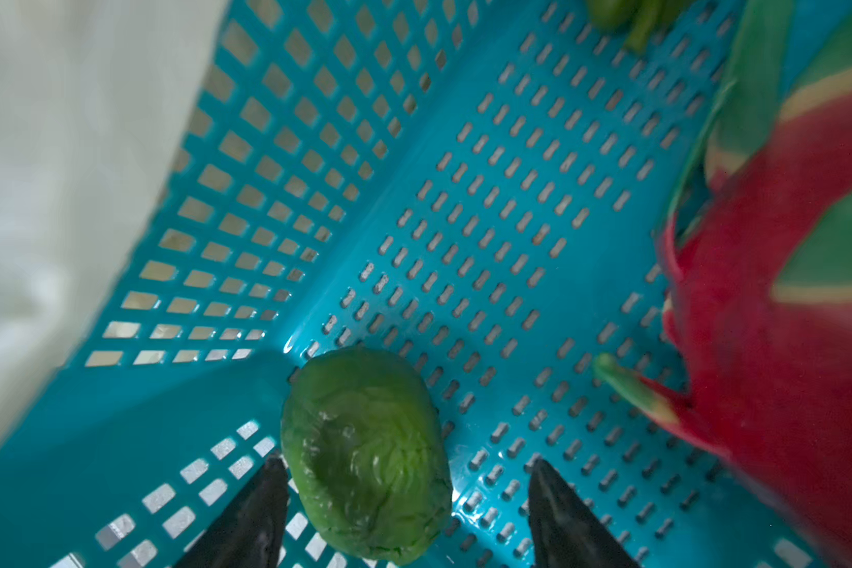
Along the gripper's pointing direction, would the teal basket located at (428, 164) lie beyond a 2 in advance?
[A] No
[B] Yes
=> B
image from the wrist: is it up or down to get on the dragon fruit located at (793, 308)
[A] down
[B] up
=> B
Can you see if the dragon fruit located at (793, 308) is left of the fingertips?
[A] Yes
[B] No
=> B
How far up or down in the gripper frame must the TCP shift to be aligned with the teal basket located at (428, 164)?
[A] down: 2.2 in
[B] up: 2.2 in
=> B
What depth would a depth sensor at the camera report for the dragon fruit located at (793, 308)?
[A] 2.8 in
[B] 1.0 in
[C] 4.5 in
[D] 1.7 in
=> A
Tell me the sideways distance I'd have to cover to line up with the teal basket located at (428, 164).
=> Right: 0.2 in.
